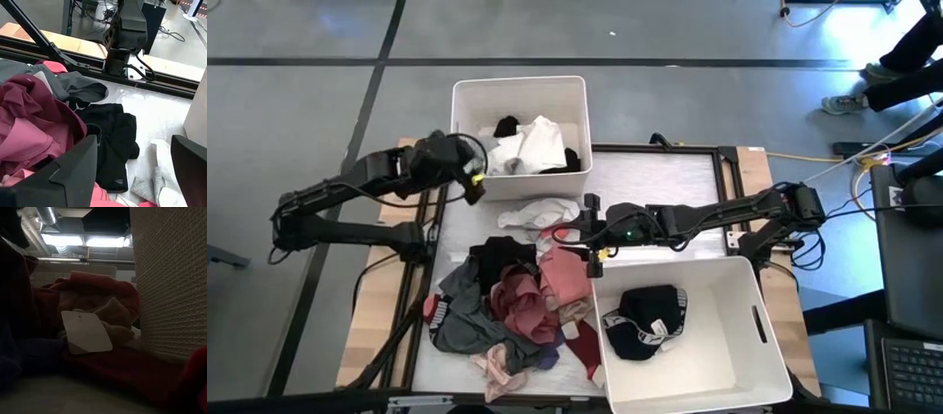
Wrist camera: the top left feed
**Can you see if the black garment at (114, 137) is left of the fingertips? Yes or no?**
yes

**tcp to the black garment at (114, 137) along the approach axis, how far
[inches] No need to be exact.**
9 in

